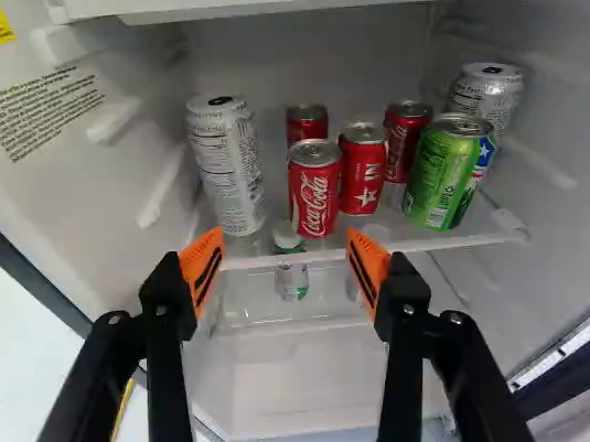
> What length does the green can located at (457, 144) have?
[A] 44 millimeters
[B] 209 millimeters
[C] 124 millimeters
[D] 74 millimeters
C
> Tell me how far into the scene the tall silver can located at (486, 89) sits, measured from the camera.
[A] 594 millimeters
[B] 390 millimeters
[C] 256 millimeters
C
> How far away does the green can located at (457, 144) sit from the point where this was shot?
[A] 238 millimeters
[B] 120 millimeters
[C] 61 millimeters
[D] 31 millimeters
A
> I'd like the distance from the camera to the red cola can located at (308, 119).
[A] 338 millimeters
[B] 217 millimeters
A
